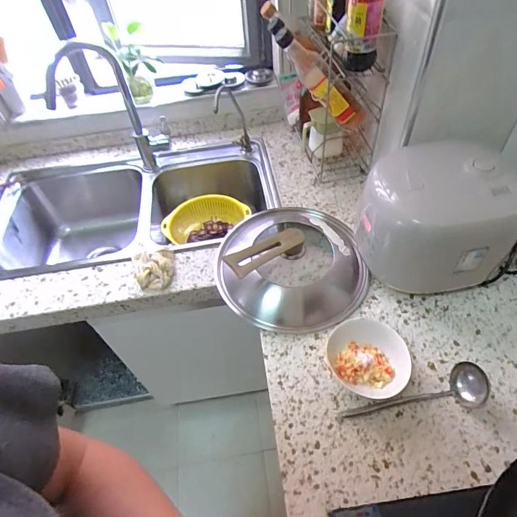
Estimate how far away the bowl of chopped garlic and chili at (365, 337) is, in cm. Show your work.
Edge pixels: (326, 358), (411, 358)
True size: about 14.5 cm
Size in pixels = 411 - 326 = 85 px
Focal length: about 370 px
Depth = focal length * true size / size in pixels = 370 * 14.5 / 85 = 63.1 cm
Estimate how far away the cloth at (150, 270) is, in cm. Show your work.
Edge pixels: (133, 270), (174, 270)
True size: about 8.9 cm
Size in pixels = 174 - 133 = 41 px
Depth = focal length * true size / size in pixels = 370 * 8.9 / 41 = 80.3 cm
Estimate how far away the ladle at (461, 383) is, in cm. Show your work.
Edge pixels: (337, 414), (486, 402)
True size: about 23.5 cm
Size in pixels = sqrt((486 - 337)^2 + (414 - 402)^2) = 149 px
Depth = focal length * true size / size in pixels = 370 * 23.5 / 149 = 58.4 cm
